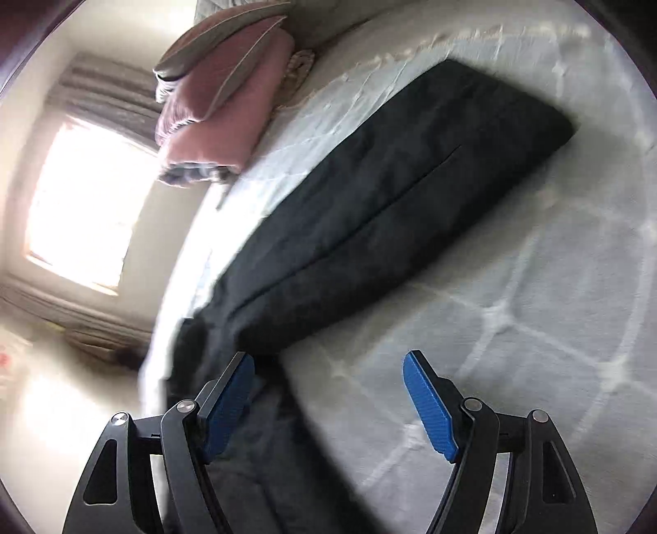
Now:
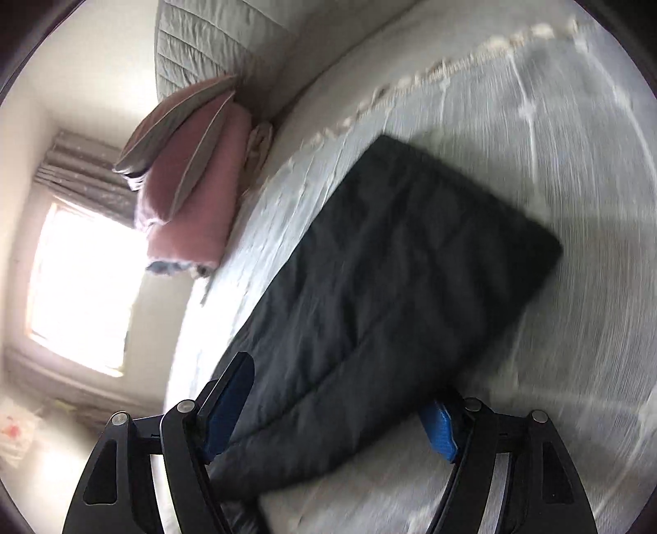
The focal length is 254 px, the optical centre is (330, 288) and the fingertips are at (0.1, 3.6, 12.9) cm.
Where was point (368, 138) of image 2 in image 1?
[430, 63]
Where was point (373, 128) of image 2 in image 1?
[435, 58]
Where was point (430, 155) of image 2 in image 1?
[487, 75]
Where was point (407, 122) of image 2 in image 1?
[466, 59]
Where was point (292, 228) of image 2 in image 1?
[346, 122]
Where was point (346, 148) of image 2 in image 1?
[407, 69]
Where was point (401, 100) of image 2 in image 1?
[461, 45]
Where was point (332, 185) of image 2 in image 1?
[393, 91]
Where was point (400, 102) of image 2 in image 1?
[460, 46]
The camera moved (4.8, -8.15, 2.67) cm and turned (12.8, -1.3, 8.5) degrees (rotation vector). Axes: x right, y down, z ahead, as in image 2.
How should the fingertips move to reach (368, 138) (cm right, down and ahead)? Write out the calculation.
Match in image 1: (430, 63)
Lens distortion: too large to triangulate
Depth ≈ 22.3 cm
Right of the camera ≈ 3.9 cm
Down from the camera ≈ -15.2 cm
Offset = (right, down, depth) − fingertips = (3.9, -15.2, 22.3) − (0.1, 3.6, 12.9) = (3.8, -18.8, 9.4) cm
Between the fingers? no
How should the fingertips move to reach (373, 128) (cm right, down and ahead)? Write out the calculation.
Match in image 1: (435, 58)
Lens distortion: too large to triangulate
Depth ≈ 22.2 cm
Right of the camera ≈ 4.5 cm
Down from the camera ≈ -16.5 cm
Offset = (right, down, depth) − fingertips = (4.5, -16.5, 22.2) − (0.1, 3.6, 12.9) = (4.4, -20.1, 9.3) cm
Between the fingers? no
